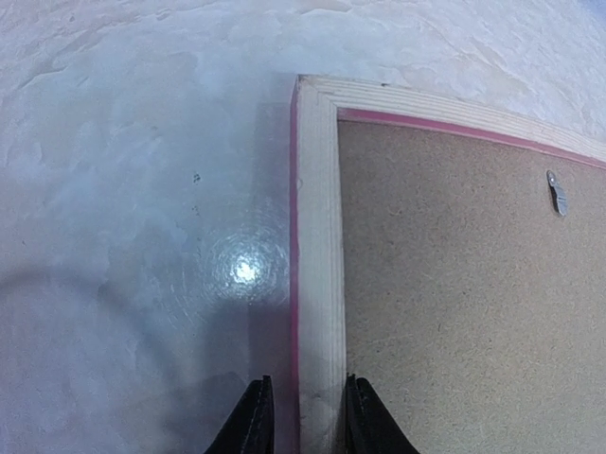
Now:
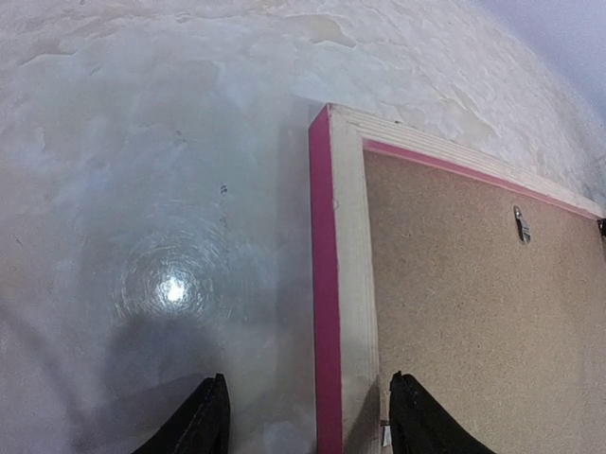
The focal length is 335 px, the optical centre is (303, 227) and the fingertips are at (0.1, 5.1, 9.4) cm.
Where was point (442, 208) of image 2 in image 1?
[447, 178]
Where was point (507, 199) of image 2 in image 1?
[539, 163]
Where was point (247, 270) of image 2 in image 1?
[219, 257]
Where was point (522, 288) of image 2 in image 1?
[555, 269]
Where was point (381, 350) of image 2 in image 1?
[355, 344]
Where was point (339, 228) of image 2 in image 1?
[301, 209]
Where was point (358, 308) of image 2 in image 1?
[321, 296]
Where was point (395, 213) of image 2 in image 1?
[382, 188]
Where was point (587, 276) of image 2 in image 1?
out of view
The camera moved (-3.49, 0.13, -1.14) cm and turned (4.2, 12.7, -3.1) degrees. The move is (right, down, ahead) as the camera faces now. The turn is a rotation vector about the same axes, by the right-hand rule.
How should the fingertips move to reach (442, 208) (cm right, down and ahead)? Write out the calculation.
Same point in image 1: (447, 178)
Lens distortion: small
Without the rotation = (447, 178) rotated by (-4.2, -12.7, 3.1) degrees = (366, 211)
Parallax in x = 366 - 442 = -76 px
Pixels from centre = 366 - 303 = 63 px
Depth = (focal length × move right - pixels from centre × move ahead) / parallax = (335 × (-3.49) - 63 × (-1.14)) / (-76) = (-1169.15 - (-71.82)) / (-76) = -1097.33 / (-76) = 14.4 cm
Right of the camera ≈ 6.4 cm
Down from the camera ≈ -0.9 cm
From the fingertips = (right, down, depth) - fingertips = (6.4, -0.9, 14.4) - (0.1, 5.1, 9.4) = (6.3, -6.0, 5.0) cm
Between the fingers? no
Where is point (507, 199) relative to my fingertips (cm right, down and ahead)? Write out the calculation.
Same point in image 1: (539, 163)
Lens distortion: too large to triangulate
Estimated depth ≈ 17.1 cm
Right of the camera ≈ 12.0 cm
Down from the camera ≈ -1.7 cm
From the fingertips = (right, down, depth) - fingertips = (12.0, -1.7, 17.1) - (0.1, 5.1, 9.4) = (11.9, -6.8, 7.7) cm
Between the fingers? no
